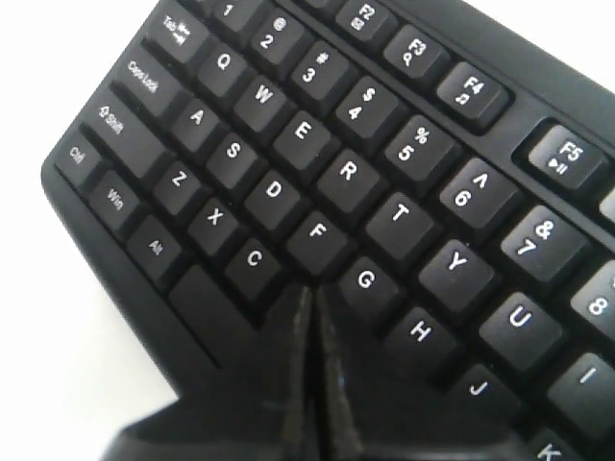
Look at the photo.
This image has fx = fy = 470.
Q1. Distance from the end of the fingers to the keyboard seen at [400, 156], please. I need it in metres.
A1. The keyboard seen at [400, 156] is 0.055 m away.

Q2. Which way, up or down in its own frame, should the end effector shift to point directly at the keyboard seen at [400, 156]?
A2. Shift up.

